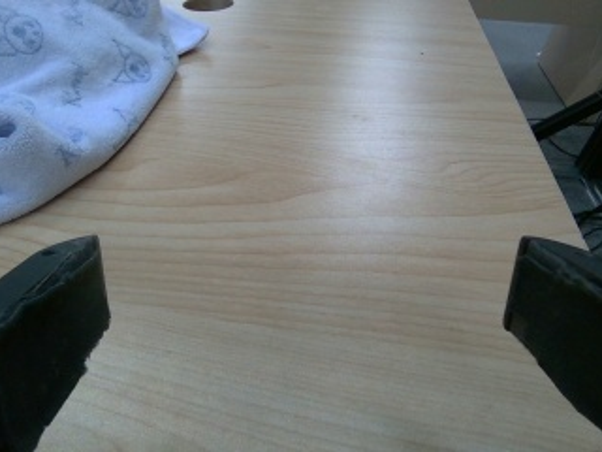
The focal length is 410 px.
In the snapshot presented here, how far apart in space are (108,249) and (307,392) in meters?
0.098

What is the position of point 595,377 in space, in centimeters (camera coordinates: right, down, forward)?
(5.0, 2.6, 7.3)

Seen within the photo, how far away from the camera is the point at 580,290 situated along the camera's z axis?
0.243ft

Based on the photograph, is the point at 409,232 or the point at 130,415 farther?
the point at 409,232

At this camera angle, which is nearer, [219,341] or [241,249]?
[219,341]

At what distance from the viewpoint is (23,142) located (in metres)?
0.168

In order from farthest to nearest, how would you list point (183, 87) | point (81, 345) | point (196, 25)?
point (196, 25)
point (183, 87)
point (81, 345)

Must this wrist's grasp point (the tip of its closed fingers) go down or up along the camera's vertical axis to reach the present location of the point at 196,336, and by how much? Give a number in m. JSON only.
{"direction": "down", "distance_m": 0.029}

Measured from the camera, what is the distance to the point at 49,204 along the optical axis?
0.587 feet

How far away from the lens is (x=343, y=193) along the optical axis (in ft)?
0.637

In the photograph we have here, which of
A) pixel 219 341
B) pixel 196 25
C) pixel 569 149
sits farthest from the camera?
pixel 569 149

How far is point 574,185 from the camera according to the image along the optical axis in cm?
129.9

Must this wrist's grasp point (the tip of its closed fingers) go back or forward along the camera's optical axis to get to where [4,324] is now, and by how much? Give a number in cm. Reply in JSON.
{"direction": "back", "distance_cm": 5.8}

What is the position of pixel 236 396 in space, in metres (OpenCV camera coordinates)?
(-0.020, 0.052, 0.122)

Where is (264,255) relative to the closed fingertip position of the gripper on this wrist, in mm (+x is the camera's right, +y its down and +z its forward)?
(-16, 3, 51)

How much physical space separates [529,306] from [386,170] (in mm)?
130

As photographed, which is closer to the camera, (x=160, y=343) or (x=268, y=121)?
(x=160, y=343)

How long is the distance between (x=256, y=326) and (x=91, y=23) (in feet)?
0.676

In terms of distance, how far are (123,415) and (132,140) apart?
0.152 m

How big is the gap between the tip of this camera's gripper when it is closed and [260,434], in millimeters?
52

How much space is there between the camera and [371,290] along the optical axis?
15.4cm

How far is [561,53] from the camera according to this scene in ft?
5.431

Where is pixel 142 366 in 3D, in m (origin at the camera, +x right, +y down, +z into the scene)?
(-0.051, 0.045, 0.127)

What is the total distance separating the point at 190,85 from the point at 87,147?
4.09 inches

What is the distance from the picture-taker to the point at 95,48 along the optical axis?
0.733 feet

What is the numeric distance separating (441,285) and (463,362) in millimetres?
31

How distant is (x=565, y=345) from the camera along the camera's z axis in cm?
7.8
